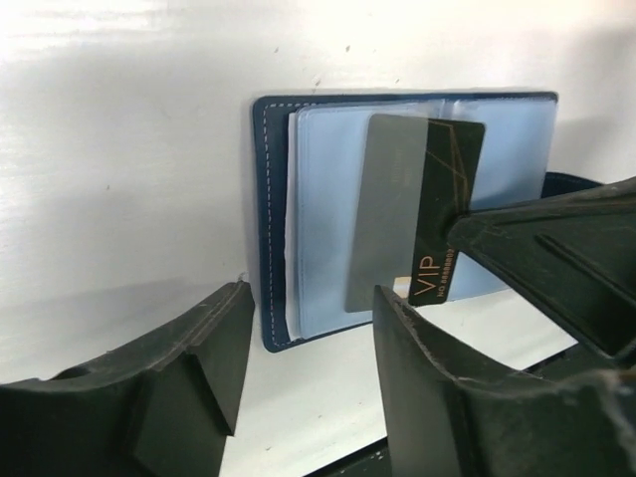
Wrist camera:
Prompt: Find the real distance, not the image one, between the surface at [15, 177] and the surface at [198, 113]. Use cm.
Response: ~5.6 cm

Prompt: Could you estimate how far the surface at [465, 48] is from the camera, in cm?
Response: ~18.3 cm

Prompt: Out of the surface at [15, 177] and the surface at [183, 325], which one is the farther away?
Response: the surface at [15, 177]

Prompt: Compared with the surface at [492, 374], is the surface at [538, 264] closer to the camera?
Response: no

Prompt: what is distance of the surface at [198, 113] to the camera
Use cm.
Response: ~14.2 cm

